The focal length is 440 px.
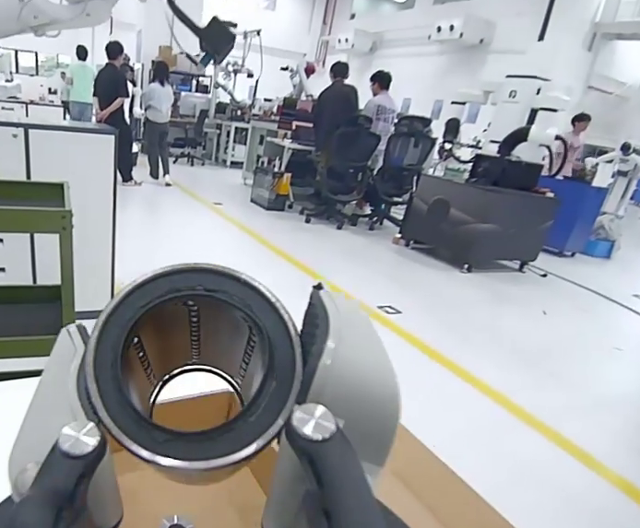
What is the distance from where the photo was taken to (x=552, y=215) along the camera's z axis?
3.463 metres

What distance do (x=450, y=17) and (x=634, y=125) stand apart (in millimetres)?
2309

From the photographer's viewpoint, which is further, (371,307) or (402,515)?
(371,307)

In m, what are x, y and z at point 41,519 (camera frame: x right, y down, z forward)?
(-0.044, 0.041, 0.059)

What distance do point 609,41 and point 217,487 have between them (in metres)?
5.744

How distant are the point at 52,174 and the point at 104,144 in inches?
9.59

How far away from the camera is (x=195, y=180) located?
502.2cm

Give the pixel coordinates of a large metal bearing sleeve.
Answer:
(193, 372)

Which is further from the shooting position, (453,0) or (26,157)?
(453,0)

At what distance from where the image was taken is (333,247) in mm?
3443

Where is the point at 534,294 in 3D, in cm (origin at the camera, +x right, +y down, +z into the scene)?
(136.6, 21.4, 316.0)

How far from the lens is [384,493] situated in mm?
527

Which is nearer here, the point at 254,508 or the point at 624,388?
the point at 254,508

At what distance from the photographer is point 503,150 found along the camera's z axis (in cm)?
338.8

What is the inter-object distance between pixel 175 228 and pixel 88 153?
154.3 cm

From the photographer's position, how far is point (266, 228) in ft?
11.757

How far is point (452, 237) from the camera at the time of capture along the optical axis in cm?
341.1

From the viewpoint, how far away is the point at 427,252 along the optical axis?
12.149 ft
